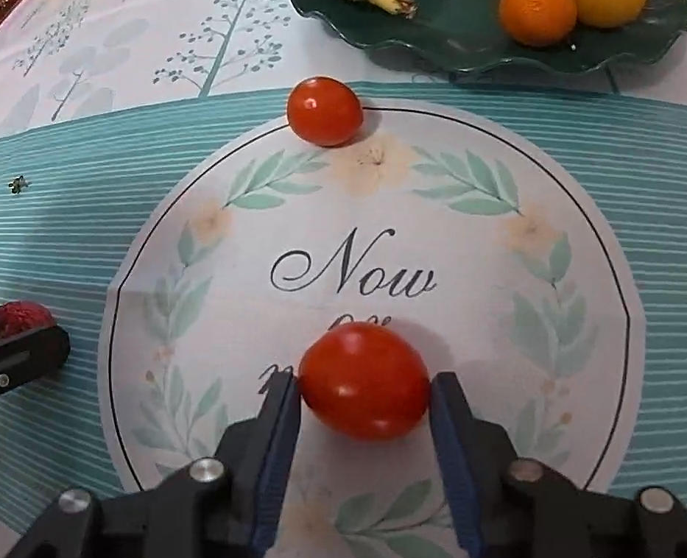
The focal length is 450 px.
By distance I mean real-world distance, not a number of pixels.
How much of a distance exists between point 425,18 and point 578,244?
0.144 metres

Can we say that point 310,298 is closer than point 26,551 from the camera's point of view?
No

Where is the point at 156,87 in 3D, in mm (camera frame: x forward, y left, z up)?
(230, 110, 110)

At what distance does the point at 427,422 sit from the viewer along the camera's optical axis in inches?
5.19

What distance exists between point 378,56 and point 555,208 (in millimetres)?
117

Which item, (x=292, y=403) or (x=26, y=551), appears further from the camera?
(x=292, y=403)

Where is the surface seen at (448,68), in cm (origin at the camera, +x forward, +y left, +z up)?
(16.3, -4.1, 8.5)

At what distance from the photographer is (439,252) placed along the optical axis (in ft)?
0.507

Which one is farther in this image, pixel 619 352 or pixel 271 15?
pixel 271 15

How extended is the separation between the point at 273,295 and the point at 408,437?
0.068m

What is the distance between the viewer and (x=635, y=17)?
0.163m

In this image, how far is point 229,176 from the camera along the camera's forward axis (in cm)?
18.8

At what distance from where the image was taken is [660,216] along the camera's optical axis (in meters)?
0.143

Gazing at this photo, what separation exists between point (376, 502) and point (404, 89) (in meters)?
0.169

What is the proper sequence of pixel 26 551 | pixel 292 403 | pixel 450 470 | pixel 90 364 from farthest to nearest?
pixel 90 364 > pixel 292 403 > pixel 450 470 > pixel 26 551

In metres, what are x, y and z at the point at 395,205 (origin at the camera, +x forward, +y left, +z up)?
(0.166, -0.019, 0.028)

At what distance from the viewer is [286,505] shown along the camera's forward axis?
12.9 centimetres

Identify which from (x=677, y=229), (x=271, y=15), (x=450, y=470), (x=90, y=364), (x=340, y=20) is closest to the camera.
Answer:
(x=450, y=470)

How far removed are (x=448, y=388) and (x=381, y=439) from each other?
0.083ft

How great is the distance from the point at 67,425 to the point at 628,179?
0.819ft

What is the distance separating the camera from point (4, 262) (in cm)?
20.1

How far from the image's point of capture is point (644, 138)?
0.157 m

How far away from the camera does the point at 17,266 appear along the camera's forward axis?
19.6 centimetres
